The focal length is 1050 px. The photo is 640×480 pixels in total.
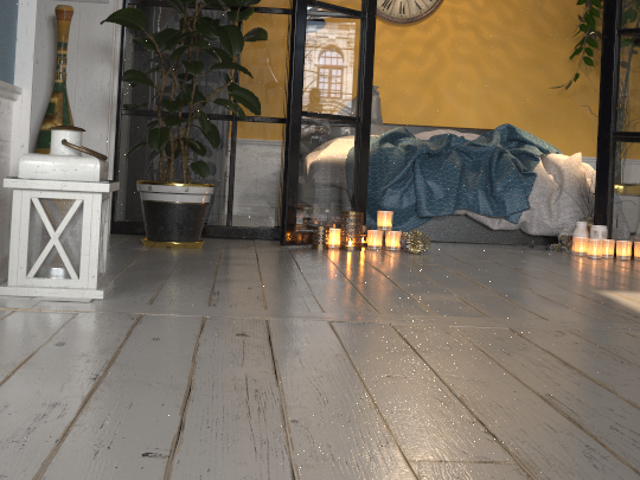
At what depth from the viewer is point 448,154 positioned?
625 cm

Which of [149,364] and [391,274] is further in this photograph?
[391,274]

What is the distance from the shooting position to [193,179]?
217 inches

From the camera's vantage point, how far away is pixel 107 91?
5.29 meters

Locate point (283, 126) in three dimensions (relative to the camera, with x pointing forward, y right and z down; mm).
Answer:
(5523, -191, -603)

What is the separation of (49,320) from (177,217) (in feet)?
7.32

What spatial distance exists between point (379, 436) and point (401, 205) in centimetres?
445

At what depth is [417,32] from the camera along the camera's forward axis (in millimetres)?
8192

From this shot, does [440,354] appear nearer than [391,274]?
Yes

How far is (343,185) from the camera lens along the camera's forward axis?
543cm

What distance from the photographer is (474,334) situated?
2.64m

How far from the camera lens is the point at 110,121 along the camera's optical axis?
17.7ft

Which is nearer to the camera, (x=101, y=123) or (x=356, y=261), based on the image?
(x=356, y=261)

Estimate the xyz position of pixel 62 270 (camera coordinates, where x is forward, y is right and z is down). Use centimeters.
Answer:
(296, -72, 8)

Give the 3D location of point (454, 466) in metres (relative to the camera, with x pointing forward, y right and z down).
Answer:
(1.45, 0.18, 0.30)

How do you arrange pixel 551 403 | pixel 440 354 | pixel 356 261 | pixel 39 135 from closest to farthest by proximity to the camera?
pixel 551 403
pixel 440 354
pixel 356 261
pixel 39 135

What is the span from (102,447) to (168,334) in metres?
0.96

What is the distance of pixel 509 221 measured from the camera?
601cm

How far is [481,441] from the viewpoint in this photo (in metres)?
1.59

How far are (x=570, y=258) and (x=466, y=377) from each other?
3404 millimetres

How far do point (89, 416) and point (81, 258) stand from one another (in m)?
1.37

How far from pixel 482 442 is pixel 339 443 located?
22cm

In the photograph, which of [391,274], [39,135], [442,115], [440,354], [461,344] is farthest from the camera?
[442,115]
